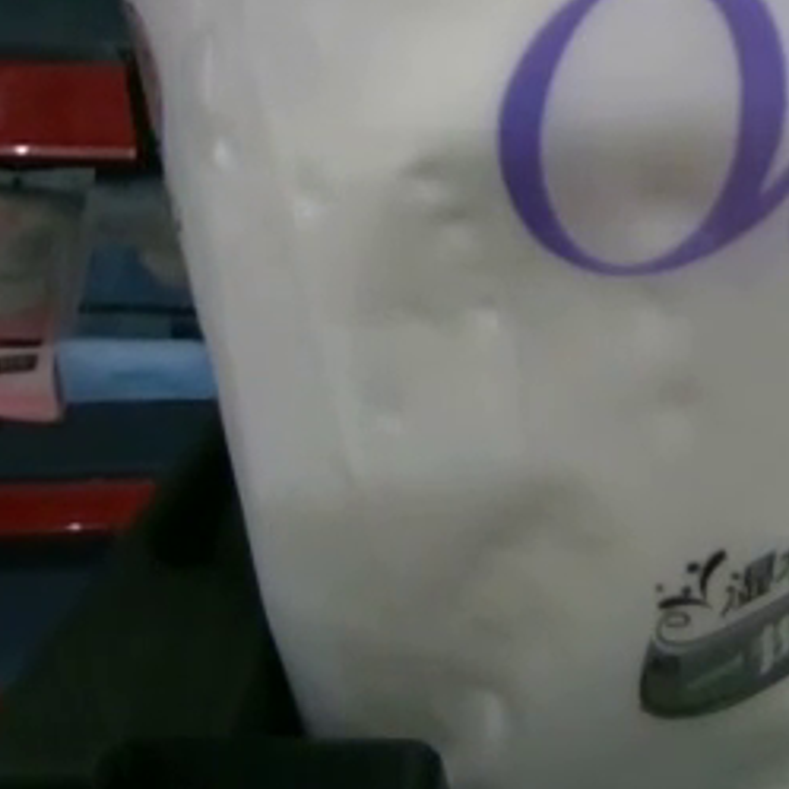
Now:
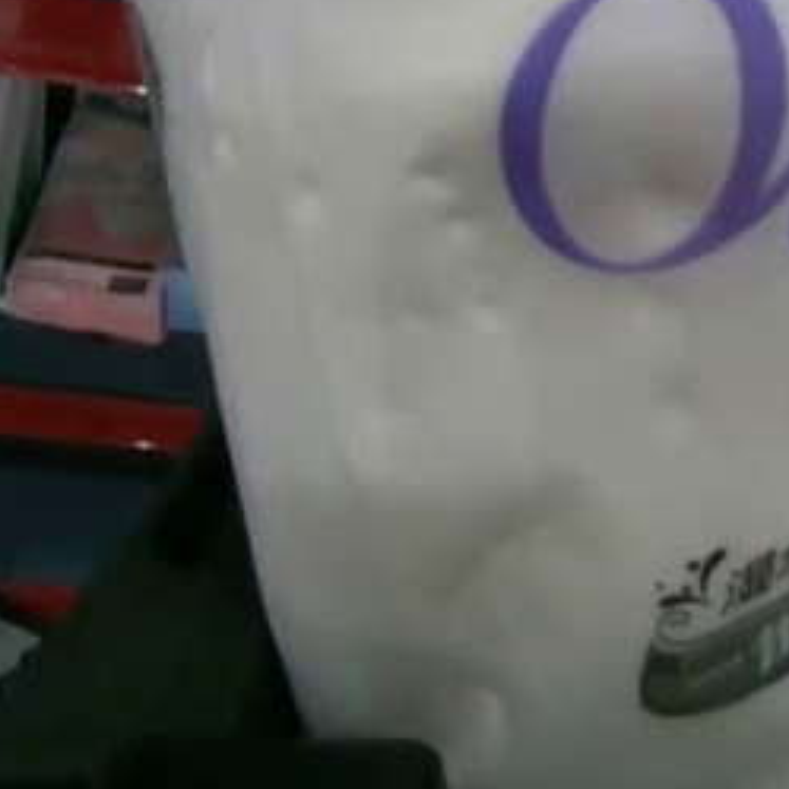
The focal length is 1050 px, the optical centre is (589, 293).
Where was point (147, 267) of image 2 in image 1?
[33, 343]
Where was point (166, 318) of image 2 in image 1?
[62, 392]
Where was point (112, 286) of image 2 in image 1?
out of view
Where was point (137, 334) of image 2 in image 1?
[34, 413]
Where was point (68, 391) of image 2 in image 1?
out of view
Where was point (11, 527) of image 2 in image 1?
out of view
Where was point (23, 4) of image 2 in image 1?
out of view
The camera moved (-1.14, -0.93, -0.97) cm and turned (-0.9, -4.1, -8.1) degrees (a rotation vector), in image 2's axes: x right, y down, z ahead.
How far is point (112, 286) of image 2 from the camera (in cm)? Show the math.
Same point in image 1: out of view, so can't triangulate
Depth ≈ 76.2 cm
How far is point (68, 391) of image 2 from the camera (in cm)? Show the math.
Same point in image 1: out of view, so can't triangulate
Depth ≈ 75.6 cm
